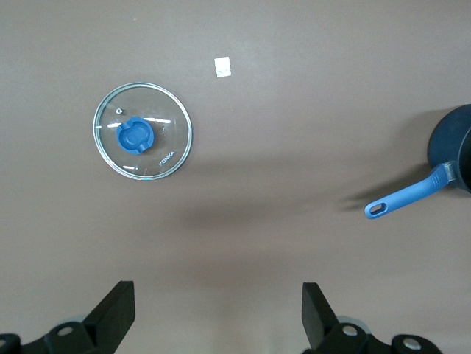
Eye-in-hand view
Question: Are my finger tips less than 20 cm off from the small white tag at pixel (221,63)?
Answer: No

